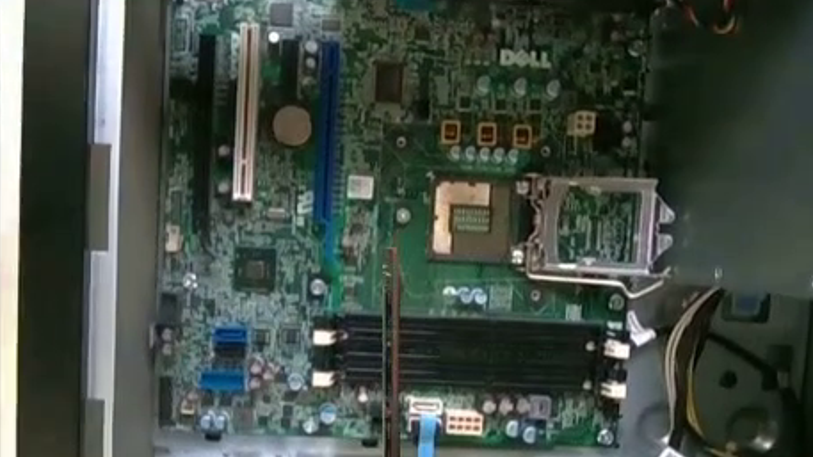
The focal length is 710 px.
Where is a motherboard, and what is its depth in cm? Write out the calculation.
Pixel: (358, 120)
Edges: (165, 183), (649, 199)
Apparent size = √((649 − 165)² + (199 − 183)²) = 484 px
True size ≈ 24.3 cm
Depth = focal length × true size / apparent size = 710 × 24.3 / 484 = 35.6 cm
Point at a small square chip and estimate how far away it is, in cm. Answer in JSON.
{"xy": [255, 264], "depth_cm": 36.5}
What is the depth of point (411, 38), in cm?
35.8
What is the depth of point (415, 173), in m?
0.364
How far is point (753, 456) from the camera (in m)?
0.340
